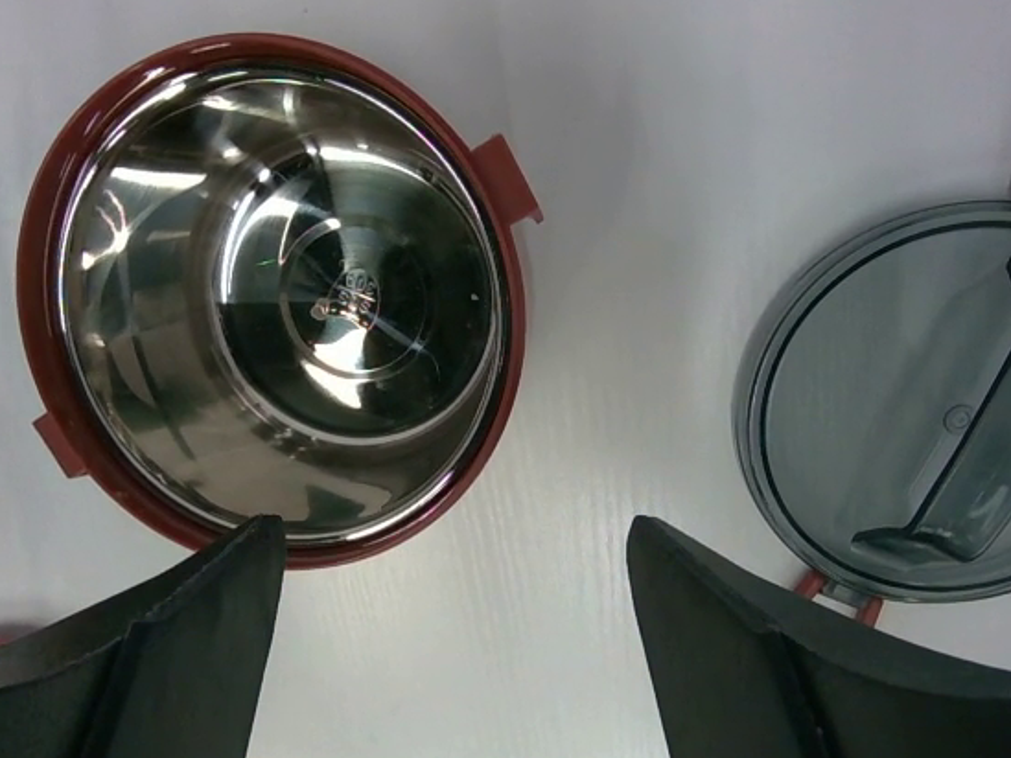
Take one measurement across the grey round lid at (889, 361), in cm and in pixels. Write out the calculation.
Real span ≈ 13.6 cm
Opposite edges: (889, 223), (889, 597)
Span in pixels = 597 - 223 = 374 px
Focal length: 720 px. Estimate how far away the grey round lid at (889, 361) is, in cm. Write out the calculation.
Depth = focal length * real span / span in pixels = 720 * 13.6 / 374 = 26.2 cm
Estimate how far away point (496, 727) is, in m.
0.33
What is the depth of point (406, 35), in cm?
25.7
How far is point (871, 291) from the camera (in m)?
0.25
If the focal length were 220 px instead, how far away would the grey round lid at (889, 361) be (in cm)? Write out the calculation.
Depth = focal length * real span / span in pixels = 220 * 13.6 / 374 = 8.0 cm
